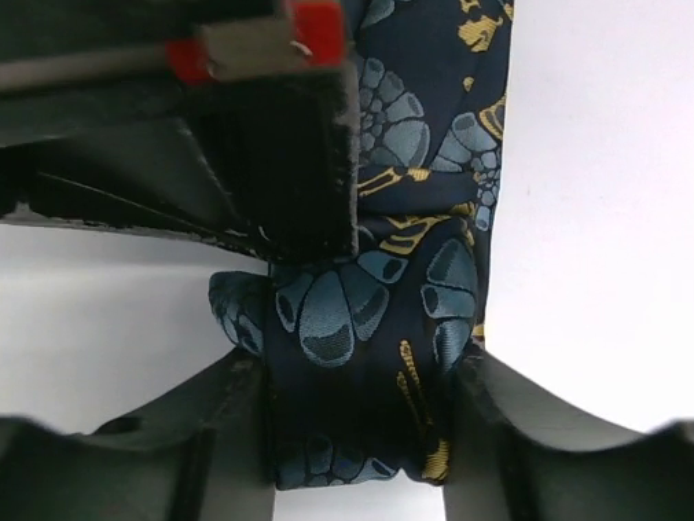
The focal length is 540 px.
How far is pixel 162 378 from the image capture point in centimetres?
16.0

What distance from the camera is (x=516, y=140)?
0.158m

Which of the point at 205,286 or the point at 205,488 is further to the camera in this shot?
the point at 205,286

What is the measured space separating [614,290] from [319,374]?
0.337ft

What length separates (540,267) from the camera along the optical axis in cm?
16.2

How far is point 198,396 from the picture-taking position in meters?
0.091

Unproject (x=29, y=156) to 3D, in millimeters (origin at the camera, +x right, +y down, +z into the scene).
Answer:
(-47, -16, 83)

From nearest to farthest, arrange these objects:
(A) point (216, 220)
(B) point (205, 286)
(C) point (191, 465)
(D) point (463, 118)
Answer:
(C) point (191, 465), (A) point (216, 220), (D) point (463, 118), (B) point (205, 286)

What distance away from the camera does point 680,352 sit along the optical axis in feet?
0.550

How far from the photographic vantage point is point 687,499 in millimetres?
33

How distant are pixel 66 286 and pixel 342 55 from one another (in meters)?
0.125

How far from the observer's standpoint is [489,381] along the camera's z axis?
9.6 cm

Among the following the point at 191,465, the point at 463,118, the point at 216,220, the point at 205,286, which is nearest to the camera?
the point at 191,465

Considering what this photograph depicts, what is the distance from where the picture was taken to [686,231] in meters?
0.163

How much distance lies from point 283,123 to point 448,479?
0.079 metres

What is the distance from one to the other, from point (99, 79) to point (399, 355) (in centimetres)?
7.6

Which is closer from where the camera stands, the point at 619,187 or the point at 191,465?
the point at 191,465

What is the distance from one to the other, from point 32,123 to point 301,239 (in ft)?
0.178

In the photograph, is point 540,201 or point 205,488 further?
point 540,201

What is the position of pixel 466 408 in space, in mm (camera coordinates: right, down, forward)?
(20, 25, 90)

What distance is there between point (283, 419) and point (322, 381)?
0.041 ft

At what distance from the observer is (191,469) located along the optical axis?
6.1 cm

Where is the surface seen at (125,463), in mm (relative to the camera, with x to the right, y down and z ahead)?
(-19, 18, 48)
